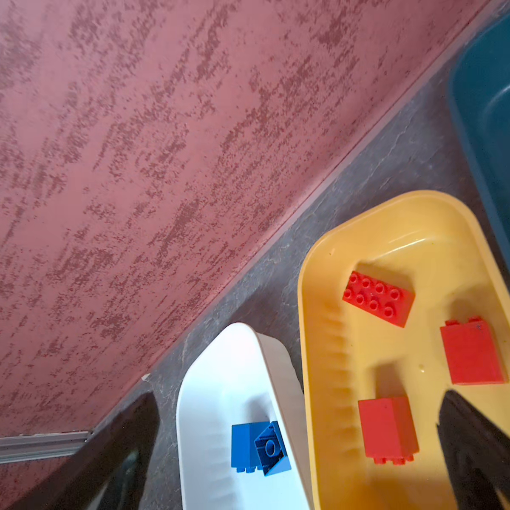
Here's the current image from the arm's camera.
1. How much does the wrist need to advance for the fingertips to be even with the yellow-orange tub located at column 412, row 221? Use a full sentence.
The forward offset of the yellow-orange tub located at column 412, row 221 from the gripper's fingertips along the tool axis is 18.1 centimeters.
2. What left-right shift would put the TCP in line with the yellow-orange tub located at column 412, row 221? Use a full sentence.
Laterally, the yellow-orange tub located at column 412, row 221 lies away from the gripper tips by 11.1 centimeters to the right.
